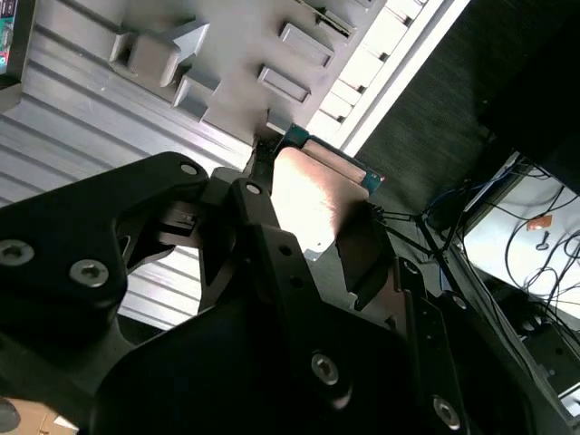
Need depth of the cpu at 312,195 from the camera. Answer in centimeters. ~14.7 cm
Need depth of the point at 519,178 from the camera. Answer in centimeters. ~124.2 cm
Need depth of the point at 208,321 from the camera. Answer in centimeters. ~6.9 cm
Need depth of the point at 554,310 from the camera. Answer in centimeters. ~163.5 cm
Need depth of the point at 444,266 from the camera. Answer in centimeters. ~113.0 cm
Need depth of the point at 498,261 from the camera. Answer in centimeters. ~146.4 cm
